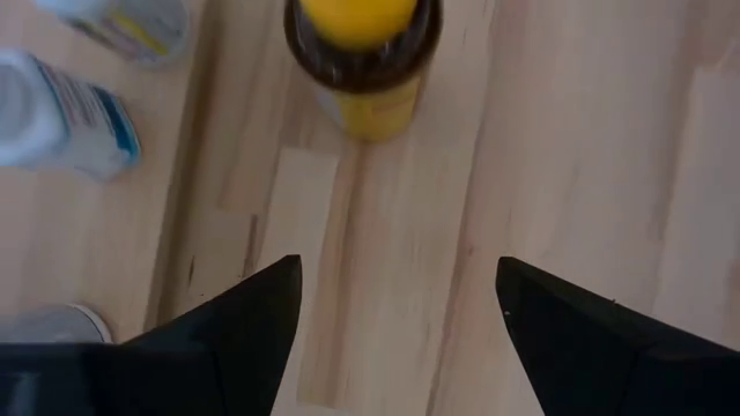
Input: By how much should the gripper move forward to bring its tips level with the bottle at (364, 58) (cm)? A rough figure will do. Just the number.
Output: 7
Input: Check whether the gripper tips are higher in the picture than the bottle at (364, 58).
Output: no
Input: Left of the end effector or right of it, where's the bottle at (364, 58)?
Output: left
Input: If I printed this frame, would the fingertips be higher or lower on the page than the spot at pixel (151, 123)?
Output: lower
